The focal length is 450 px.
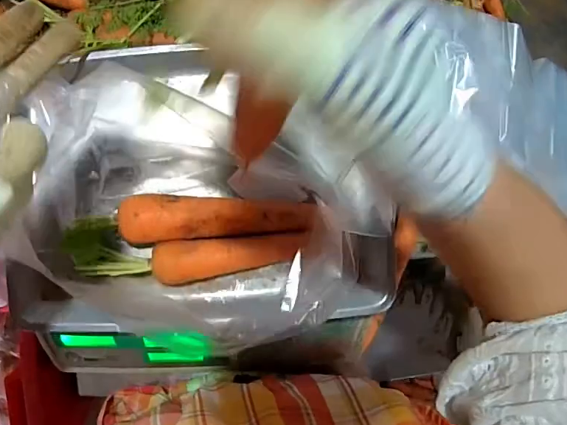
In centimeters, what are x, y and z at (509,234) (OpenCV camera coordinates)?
(11.7, 1.1, 21.1)

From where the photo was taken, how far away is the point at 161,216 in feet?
1.114

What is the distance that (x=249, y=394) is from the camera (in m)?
0.274

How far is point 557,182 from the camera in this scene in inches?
22.27

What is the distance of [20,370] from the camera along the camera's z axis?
430 millimetres

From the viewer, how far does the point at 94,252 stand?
33.8 centimetres

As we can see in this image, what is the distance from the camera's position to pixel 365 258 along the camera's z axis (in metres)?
0.405

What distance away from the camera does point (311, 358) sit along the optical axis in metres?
0.460

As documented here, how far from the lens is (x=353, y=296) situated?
389 millimetres

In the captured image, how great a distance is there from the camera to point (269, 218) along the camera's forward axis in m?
0.359
